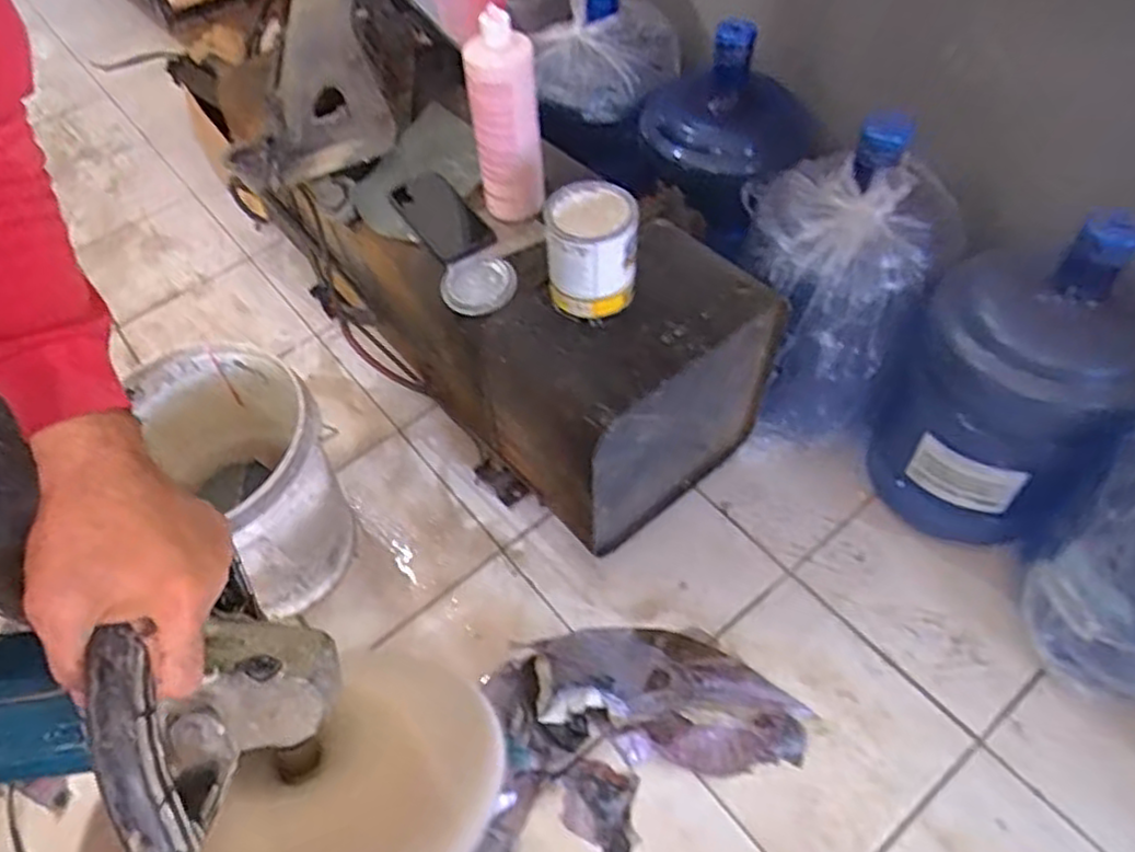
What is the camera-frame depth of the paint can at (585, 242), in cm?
85.5
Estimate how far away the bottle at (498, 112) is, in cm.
92.0
